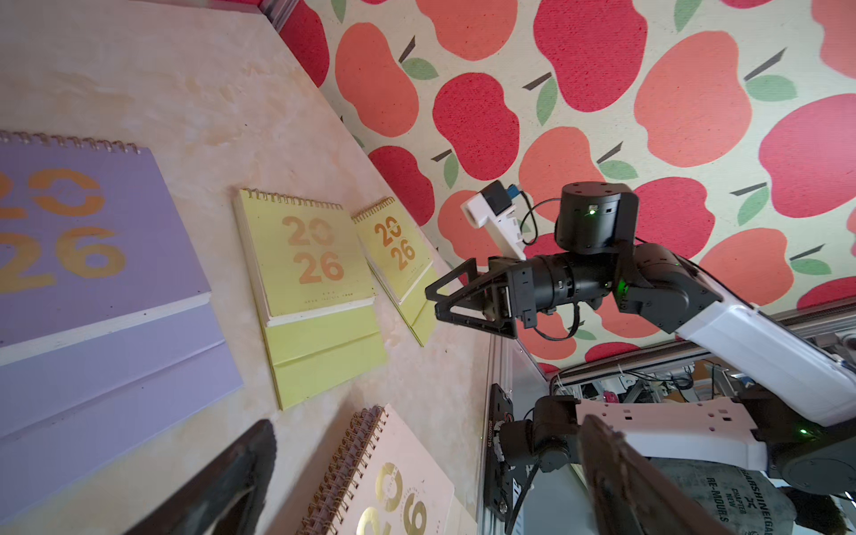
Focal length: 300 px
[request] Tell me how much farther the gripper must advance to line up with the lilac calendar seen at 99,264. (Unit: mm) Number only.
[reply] 122
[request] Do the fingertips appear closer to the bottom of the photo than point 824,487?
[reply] no
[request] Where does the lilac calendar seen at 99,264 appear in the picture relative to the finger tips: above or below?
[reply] above
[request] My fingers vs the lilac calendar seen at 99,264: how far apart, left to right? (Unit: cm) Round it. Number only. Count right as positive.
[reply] -22
